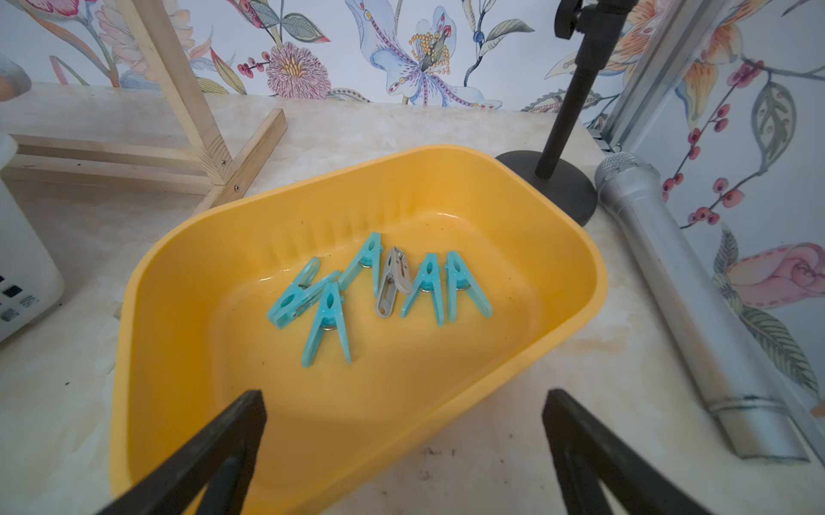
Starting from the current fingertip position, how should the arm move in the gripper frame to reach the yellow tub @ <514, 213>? The end effector reaches the yellow tub @ <514, 213> with its fingertips after moving 0.083 m to the right, 0.011 m up and 0.144 m forward.
